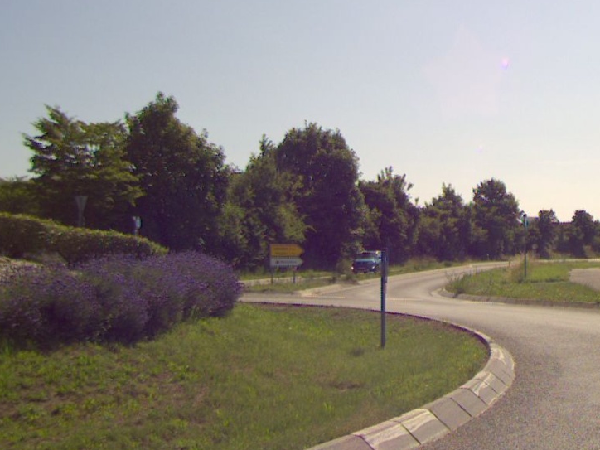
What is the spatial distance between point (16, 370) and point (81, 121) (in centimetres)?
3471

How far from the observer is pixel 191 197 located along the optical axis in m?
43.8

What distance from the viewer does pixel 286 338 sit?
35.9 feet

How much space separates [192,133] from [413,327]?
3322cm

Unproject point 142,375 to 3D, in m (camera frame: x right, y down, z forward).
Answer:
(-1.39, 1.31, 7.80)

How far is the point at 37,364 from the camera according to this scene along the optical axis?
7.50m

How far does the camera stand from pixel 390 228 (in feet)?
251

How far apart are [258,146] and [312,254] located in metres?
9.63

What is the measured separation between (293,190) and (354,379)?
4871 cm

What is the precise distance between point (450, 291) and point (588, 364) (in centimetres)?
1868

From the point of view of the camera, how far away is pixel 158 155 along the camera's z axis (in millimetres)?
42584

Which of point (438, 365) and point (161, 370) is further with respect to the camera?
point (438, 365)

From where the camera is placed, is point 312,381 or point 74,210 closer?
point 312,381

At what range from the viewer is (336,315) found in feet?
54.3

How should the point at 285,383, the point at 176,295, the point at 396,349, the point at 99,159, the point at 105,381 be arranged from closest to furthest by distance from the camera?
the point at 105,381, the point at 285,383, the point at 176,295, the point at 396,349, the point at 99,159

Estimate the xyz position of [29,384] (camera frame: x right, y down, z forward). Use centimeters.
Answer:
(-215, 125, 716)

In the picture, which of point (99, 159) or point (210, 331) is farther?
point (99, 159)

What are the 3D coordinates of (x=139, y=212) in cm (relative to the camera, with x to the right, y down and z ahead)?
(-777, -59, 4305)

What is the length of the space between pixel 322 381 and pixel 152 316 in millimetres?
1934

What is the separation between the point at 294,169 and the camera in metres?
61.5

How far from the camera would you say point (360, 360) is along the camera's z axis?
10474 mm

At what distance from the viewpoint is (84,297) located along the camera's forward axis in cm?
844

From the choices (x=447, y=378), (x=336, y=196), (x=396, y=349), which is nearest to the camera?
(x=447, y=378)
